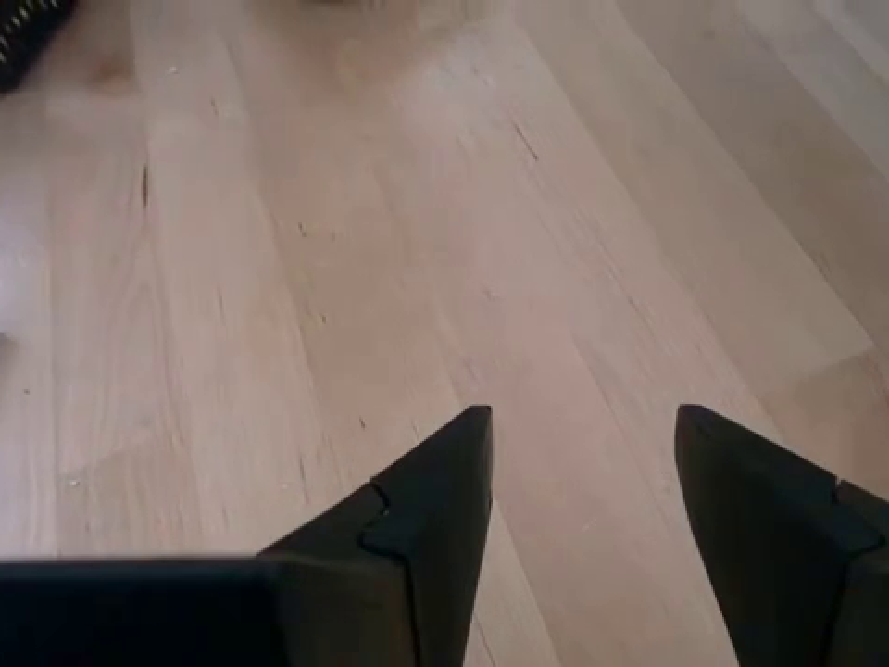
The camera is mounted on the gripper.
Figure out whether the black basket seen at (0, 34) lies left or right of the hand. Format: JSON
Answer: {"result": "left"}
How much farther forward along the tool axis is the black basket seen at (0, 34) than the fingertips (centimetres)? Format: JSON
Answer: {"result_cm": 23.2}
